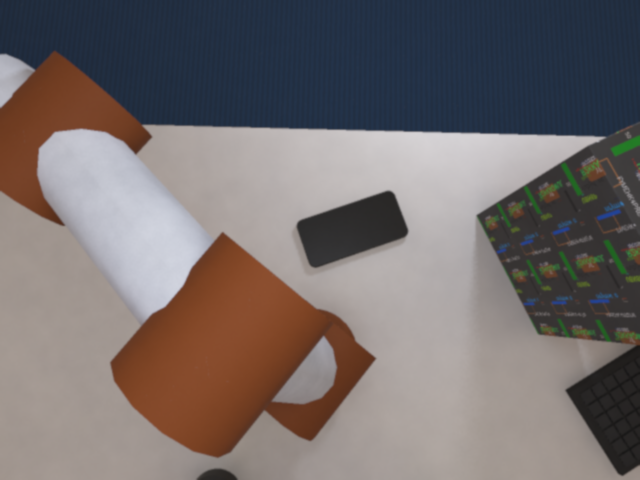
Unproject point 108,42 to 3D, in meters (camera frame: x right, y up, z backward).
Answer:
(-0.698, 0.652, -1.509)

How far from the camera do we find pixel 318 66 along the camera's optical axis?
1.493 meters

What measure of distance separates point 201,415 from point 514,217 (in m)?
0.478

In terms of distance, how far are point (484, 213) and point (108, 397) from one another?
1.991ft

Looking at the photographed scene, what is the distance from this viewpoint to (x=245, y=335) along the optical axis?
25.4 cm

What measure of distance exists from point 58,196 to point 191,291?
138mm

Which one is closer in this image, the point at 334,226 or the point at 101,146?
the point at 101,146

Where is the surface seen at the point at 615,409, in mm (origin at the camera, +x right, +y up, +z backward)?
(413, -237, -638)

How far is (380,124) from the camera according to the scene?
4.796ft

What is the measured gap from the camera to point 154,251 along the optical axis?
28.8 centimetres

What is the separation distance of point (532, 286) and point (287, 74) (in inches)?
44.40

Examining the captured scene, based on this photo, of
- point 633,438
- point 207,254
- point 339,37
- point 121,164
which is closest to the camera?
point 207,254

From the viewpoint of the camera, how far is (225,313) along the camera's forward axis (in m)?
0.255

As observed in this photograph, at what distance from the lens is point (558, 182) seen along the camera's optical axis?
1.538ft

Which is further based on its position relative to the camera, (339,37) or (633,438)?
(339,37)

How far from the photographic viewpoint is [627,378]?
645 millimetres

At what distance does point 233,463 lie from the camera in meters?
0.645

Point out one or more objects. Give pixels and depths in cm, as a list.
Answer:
- phone [352,229]: 68.8 cm
